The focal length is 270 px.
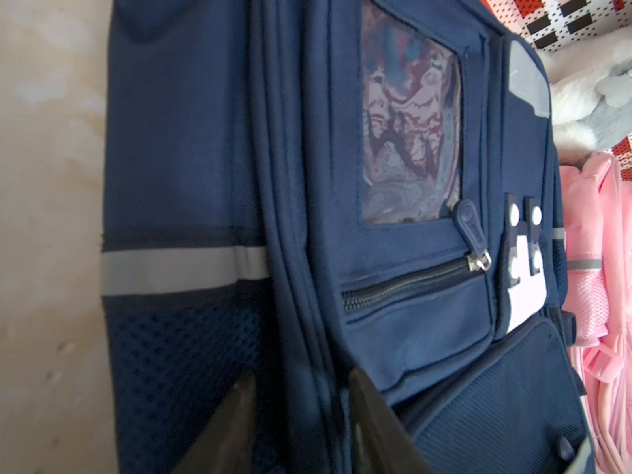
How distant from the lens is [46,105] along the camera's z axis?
78 millimetres

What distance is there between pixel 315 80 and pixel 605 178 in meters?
0.387

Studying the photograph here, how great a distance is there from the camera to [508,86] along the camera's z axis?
18.8cm

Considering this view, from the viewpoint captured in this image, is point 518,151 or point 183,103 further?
point 518,151

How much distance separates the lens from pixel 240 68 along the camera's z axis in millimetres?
85

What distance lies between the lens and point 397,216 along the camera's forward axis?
0.121 m

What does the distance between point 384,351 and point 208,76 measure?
112 mm

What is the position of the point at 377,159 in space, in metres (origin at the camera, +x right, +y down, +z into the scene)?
(0.025, -0.031, 0.114)

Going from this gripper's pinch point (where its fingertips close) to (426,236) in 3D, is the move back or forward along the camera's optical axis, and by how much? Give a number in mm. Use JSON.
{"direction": "forward", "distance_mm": 36}

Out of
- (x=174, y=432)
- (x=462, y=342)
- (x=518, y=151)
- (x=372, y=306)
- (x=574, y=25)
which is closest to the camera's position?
(x=174, y=432)

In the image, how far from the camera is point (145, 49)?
0.251ft

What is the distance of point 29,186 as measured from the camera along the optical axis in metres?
0.073

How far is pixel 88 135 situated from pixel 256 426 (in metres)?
0.106

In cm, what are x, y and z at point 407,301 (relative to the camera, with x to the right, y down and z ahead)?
(3.9, 2.6, 11.9)

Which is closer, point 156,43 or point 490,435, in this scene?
point 156,43

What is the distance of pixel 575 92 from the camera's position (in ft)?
1.107

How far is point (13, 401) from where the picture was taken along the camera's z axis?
68 millimetres

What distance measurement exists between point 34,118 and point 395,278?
0.137 metres

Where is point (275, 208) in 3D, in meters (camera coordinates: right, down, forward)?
(-0.013, -0.009, 0.086)

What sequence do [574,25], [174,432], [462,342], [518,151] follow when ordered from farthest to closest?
[574,25], [518,151], [462,342], [174,432]

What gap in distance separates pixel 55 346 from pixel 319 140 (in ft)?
0.334

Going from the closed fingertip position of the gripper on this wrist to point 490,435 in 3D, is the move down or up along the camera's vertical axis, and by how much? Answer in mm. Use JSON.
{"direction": "down", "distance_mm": 49}

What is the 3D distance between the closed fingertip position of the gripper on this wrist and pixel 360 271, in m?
0.045

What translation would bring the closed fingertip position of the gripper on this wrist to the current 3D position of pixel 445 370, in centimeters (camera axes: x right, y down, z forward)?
(6.7, 1.0, 3.6)

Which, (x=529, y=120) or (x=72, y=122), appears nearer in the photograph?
(x=72, y=122)

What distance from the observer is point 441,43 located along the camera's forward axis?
0.150 metres

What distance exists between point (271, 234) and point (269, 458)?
0.067 metres
